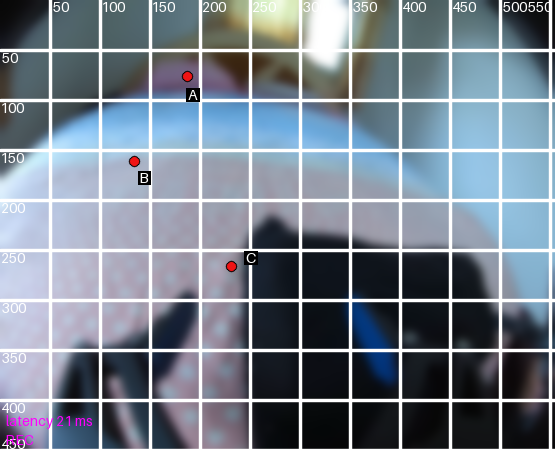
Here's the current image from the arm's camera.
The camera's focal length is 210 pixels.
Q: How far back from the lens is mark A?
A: 91.4 cm.
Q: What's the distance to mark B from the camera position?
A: 26.7 cm.
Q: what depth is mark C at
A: 17.4 cm.
